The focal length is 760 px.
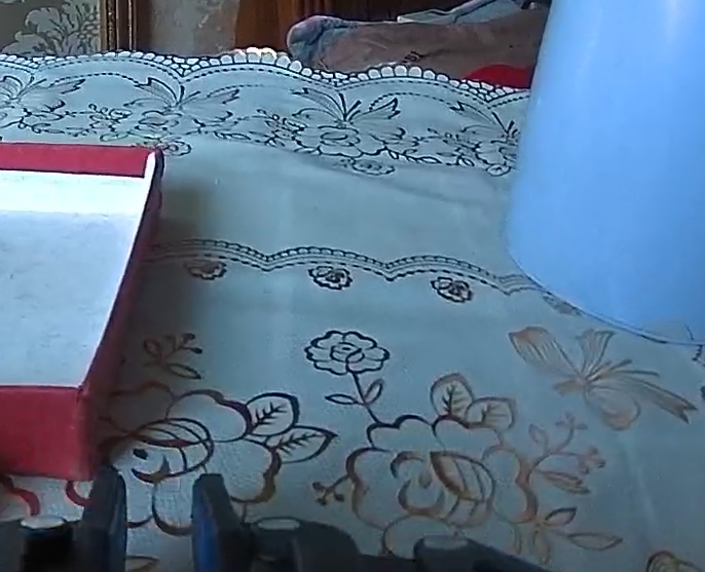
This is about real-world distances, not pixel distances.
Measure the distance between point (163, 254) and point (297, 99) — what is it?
265mm

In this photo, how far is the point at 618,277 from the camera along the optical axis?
32.7 centimetres

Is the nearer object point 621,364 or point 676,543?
point 676,543

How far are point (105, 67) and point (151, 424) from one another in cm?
42.6

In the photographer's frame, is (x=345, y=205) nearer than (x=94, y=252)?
No

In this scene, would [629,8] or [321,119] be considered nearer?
[629,8]

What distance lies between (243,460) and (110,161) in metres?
0.184

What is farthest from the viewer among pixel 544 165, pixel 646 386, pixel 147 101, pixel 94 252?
pixel 147 101

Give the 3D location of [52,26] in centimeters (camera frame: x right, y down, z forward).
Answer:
(-40.4, -37.0, 97.0)

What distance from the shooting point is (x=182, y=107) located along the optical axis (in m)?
0.524

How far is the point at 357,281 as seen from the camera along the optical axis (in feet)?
1.063

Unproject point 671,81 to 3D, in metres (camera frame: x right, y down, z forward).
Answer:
(0.137, -0.083, 0.294)

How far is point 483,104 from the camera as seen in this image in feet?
1.947

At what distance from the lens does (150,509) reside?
0.656ft

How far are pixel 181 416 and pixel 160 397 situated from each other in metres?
0.011

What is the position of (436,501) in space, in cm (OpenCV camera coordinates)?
(2.7, 6.3, 22.0)

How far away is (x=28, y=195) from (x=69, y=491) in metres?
0.191

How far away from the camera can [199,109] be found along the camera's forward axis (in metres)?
0.521

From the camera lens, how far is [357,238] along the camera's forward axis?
1.192 feet

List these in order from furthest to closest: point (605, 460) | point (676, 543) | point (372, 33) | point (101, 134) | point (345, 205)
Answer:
point (372, 33)
point (101, 134)
point (345, 205)
point (605, 460)
point (676, 543)

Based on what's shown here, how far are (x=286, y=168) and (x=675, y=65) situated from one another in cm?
22.3

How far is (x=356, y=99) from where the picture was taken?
1.866ft

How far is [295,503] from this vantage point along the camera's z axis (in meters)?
0.210
